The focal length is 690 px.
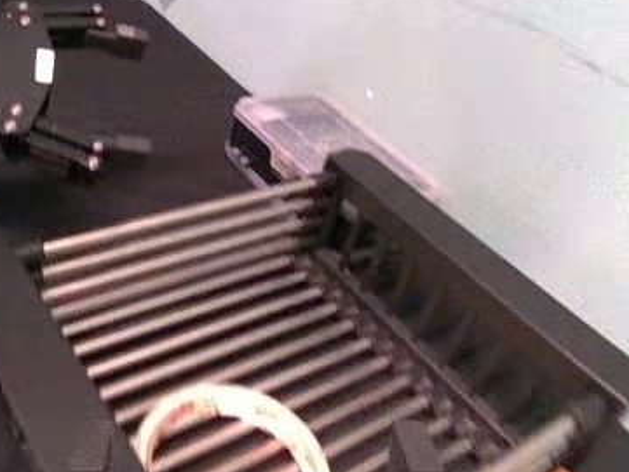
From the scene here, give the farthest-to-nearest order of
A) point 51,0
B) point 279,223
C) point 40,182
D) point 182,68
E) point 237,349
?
point 51,0 → point 182,68 → point 40,182 → point 279,223 → point 237,349

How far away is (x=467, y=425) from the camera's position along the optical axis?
0.389 m

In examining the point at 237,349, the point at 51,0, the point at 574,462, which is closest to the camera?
the point at 574,462

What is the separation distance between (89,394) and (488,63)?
1.109 feet

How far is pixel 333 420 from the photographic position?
0.370 meters

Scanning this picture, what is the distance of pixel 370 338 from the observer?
425 mm

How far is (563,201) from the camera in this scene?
44.4 cm

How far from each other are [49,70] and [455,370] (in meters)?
0.278

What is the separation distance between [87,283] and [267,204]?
0.387 ft

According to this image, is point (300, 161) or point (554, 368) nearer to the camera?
point (554, 368)

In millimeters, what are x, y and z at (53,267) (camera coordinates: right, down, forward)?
(-128, 15, 325)

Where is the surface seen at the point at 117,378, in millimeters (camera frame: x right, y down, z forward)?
(-104, 76, 353)

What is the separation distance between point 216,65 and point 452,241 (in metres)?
0.411

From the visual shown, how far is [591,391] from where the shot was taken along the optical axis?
13.10 inches

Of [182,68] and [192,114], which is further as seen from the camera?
[182,68]

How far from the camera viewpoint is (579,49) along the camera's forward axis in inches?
16.27

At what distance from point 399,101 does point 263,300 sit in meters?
0.197

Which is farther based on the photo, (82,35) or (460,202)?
(460,202)

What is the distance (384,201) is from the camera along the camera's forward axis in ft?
1.348

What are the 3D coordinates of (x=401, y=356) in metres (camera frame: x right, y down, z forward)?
(0.051, 0.072, 0.419)

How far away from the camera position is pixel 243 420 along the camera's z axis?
13.75 inches

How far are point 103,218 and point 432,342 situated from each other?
0.233 m

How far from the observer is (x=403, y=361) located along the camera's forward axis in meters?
0.417
